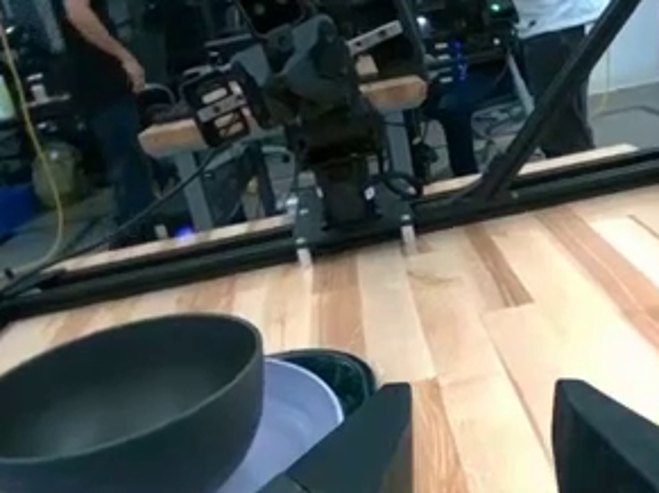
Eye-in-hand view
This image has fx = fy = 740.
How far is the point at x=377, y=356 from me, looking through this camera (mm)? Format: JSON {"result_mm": 520}
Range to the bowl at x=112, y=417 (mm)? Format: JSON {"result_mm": 434}
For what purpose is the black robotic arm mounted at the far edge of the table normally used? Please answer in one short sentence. It is normally used to grasp and move objects.
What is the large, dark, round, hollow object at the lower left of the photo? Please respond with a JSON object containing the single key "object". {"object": "bowl"}
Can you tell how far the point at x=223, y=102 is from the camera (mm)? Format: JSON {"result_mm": 597}
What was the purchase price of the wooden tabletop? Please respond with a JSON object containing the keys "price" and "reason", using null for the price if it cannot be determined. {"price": null, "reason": "The purchase price of the tabletop cannot be determined from the photo."}
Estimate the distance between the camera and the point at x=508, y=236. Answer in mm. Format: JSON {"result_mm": 686}
